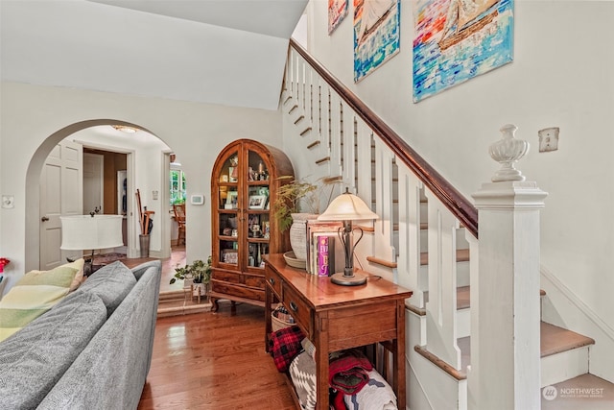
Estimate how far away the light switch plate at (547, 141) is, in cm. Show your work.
Opposite edges: (548, 127), (548, 152)
Actual span ≈ 12.6 cm
Span in the image = 152 - 127 = 25 px
Focal length ≈ 290 px
Distance = focal length × actual span / span in the image = 290 × 12.6 / 25 = 146.2 cm
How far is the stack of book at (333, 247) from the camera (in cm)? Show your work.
Opposite edges: (328, 221), (328, 275)
Actual span ≈ 33.2 cm
Span in the image = 275 - 221 = 54 px
Distance = focal length × actual span / span in the image = 290 × 33.2 / 54 = 178.3 cm
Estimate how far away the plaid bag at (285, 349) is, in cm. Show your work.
Opposite edges: (286, 327), (286, 373)
Actual span ≈ 29.9 cm
Span in the image = 373 - 327 = 46 px
Distance = focal length × actual span / span in the image = 290 × 29.9 / 46 = 188.5 cm
